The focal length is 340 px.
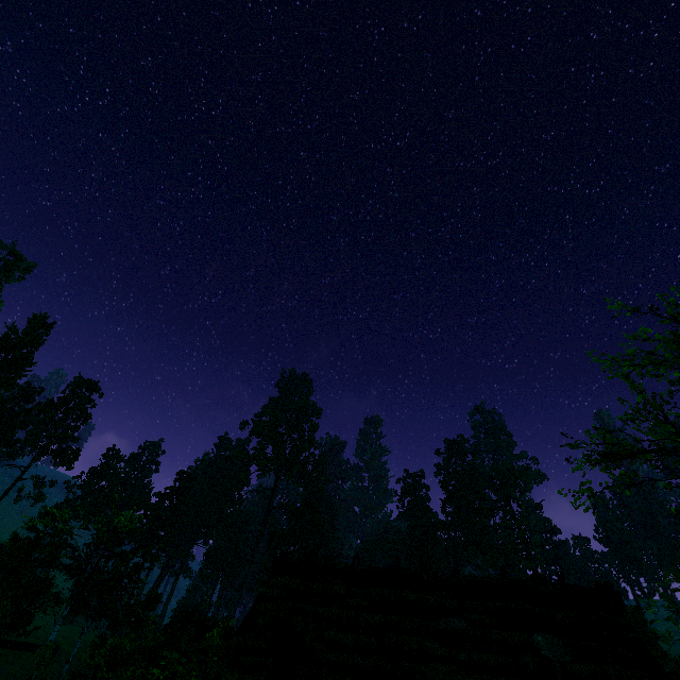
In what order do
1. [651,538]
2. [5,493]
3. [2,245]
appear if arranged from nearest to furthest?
[5,493] → [2,245] → [651,538]

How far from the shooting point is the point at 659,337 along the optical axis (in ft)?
31.3

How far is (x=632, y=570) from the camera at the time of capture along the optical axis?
2682 inches

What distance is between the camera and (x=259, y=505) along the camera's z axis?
78625mm

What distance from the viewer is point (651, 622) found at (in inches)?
885

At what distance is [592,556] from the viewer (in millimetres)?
76375

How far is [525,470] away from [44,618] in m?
83.4

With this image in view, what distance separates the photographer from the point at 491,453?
77875 mm

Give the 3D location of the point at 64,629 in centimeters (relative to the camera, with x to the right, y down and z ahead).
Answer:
(-3616, 3797, 4459)

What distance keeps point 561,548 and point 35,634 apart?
93.1 m

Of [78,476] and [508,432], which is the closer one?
[78,476]

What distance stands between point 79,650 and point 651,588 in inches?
4074

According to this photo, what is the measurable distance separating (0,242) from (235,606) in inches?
2755

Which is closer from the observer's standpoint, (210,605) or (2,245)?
(2,245)

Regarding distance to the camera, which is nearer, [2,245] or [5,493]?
[5,493]

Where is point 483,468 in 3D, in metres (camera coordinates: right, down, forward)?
(31.47, 27.98, 74.31)

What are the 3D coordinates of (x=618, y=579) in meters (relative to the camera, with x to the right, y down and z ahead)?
(57.47, 49.37, 70.06)

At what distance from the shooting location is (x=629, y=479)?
424 inches

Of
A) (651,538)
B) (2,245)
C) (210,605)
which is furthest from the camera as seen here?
(651,538)

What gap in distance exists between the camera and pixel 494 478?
6525 cm

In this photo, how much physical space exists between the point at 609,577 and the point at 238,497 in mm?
80768

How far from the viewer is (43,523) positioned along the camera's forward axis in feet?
98.8

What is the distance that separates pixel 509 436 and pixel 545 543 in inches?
914
